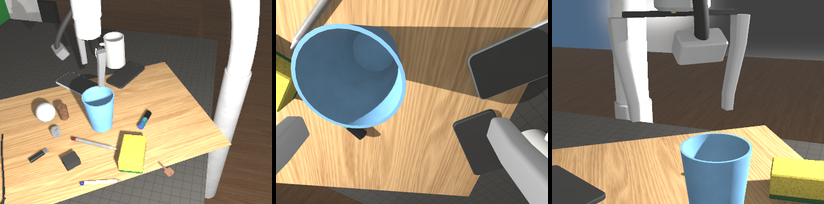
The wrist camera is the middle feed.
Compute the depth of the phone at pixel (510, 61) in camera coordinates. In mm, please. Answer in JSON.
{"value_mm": 231}

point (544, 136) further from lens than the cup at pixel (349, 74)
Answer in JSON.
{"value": true}

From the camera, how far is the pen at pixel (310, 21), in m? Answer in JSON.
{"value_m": 0.200}

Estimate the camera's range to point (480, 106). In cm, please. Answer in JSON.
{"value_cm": 27.6}

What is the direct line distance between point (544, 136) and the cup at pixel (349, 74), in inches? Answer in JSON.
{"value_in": 12.5}

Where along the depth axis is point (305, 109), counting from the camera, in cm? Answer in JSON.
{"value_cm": 27.2}

